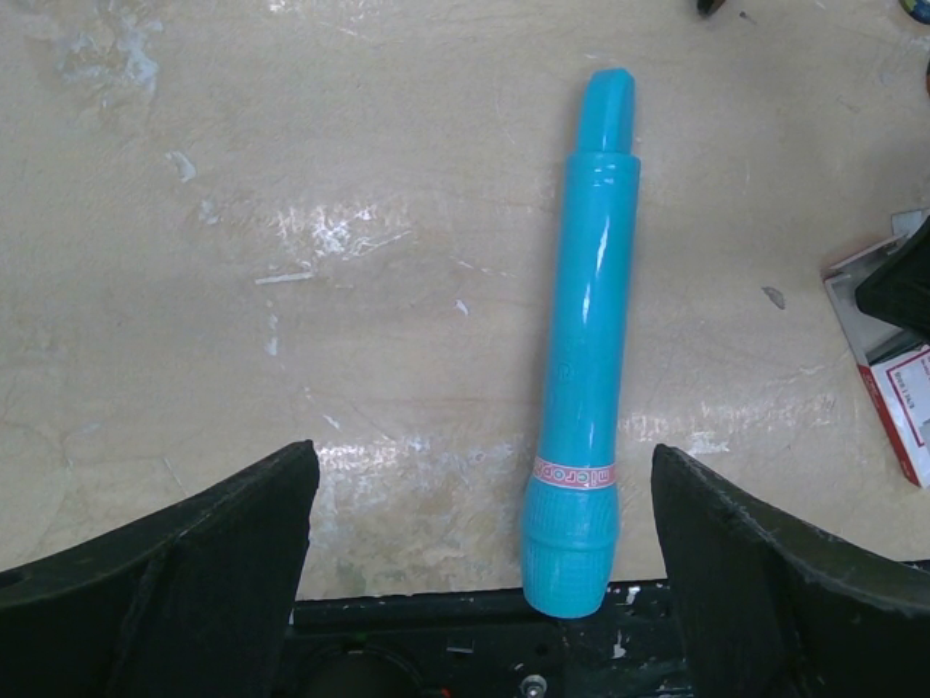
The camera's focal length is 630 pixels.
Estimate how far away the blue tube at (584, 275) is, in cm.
26.9
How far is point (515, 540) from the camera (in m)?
0.31
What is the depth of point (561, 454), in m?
0.27
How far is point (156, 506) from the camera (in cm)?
29.9
